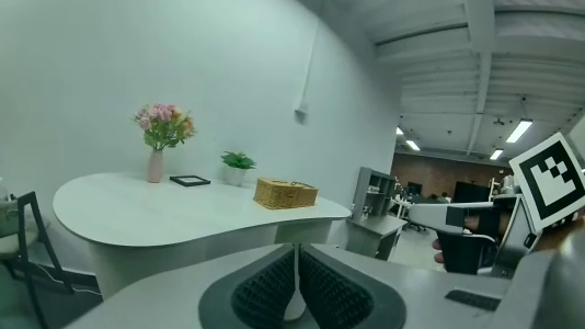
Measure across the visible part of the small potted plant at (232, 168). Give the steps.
Actual size ≈ 16.1 cm
Edges: (226, 178), (243, 154)
Size in the image = sqrt((243 - 226)^2 + (178 - 154)^2) = 29 px
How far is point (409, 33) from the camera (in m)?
1.462
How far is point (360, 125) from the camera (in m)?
1.783
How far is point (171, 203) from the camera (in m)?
0.428
